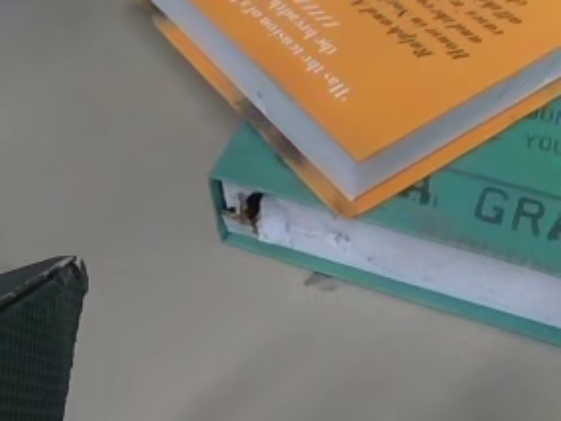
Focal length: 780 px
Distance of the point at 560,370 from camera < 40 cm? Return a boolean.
True
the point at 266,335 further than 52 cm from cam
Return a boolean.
False
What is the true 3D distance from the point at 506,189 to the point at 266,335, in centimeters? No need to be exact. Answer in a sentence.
The point at 506,189 and the point at 266,335 sit about 8 cm from each other.
